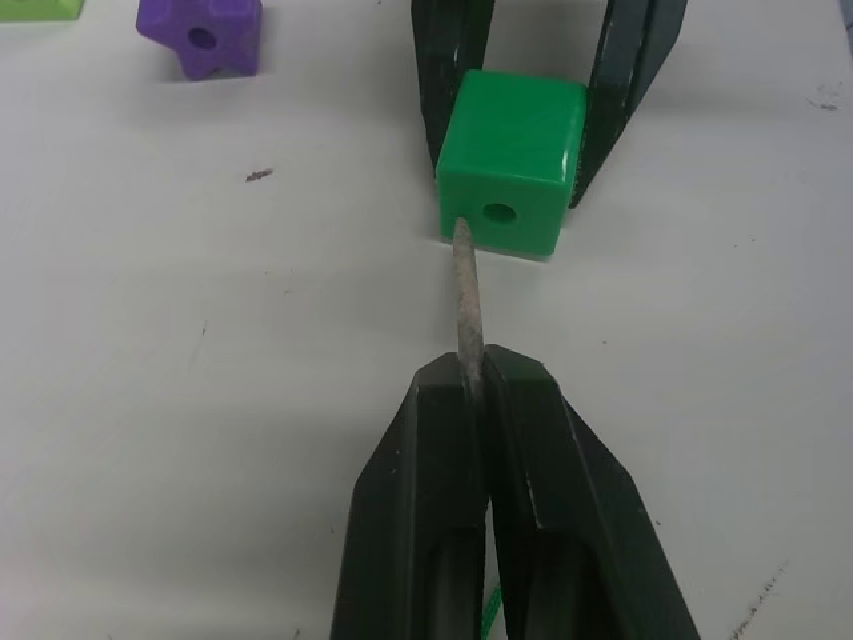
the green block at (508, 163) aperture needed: 0.03 meters
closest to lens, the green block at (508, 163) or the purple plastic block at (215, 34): the green block
